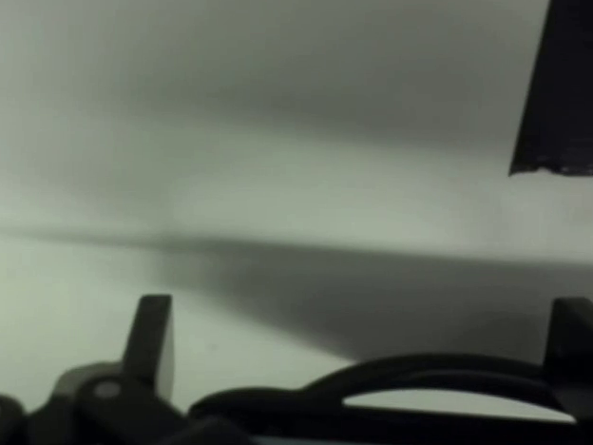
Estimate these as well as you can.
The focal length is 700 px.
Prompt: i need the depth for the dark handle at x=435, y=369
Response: 18.7 centimeters

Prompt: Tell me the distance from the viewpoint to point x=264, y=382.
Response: 19.1 centimeters

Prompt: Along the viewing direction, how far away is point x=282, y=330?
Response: 18.4 centimeters

